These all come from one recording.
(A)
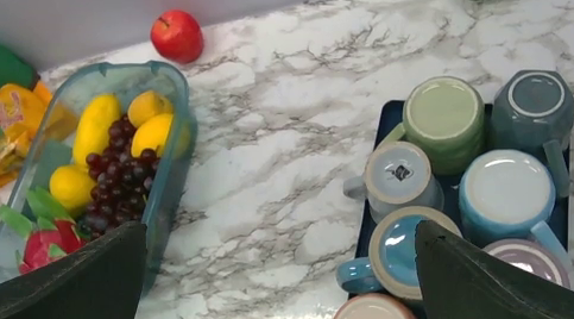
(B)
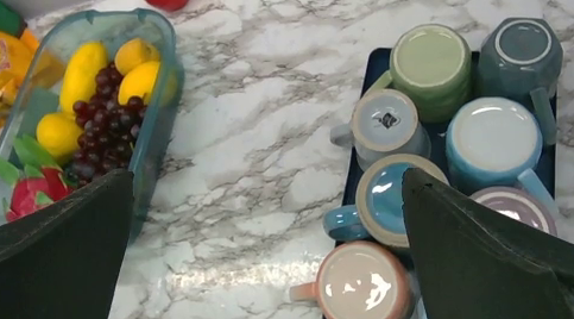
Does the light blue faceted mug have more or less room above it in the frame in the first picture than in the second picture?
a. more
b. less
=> a
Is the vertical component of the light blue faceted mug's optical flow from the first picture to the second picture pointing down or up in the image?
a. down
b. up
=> b
